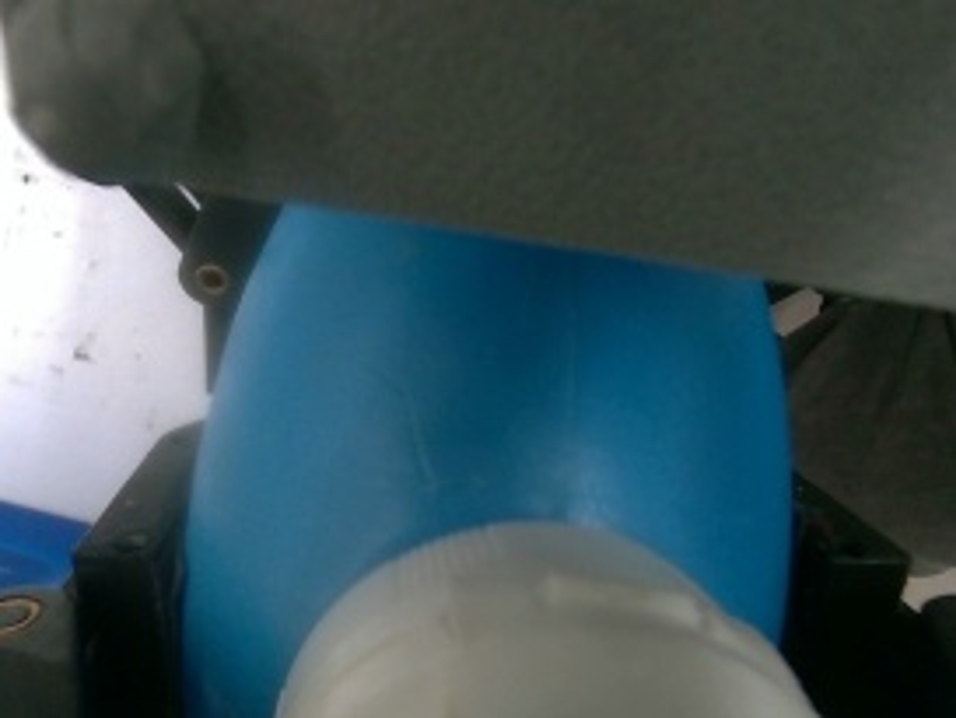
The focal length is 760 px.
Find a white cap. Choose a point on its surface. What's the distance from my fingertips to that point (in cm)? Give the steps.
Where the fingertips would meet: at (436, 471), depth: about 11.4 cm
White cap: at (558, 702), depth: about 4.7 cm
Ahead = object depth - fingertip depth = 4.7 - 11.4 = -6.7 cm
Right of the fingertips: about 0.2 cm
Down from the fingertips: about 1.0 cm
Straight-line distance = sqrt(ahead^2 + right^2 + down^2) = sqrt((-6.7)^2 + 0.2^2 + 1.0^2) = 6.8 cm
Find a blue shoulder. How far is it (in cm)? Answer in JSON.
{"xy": [470, 401], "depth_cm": 6.6}
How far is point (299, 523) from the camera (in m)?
0.069
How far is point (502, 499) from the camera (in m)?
0.065
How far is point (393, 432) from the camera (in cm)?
6.7
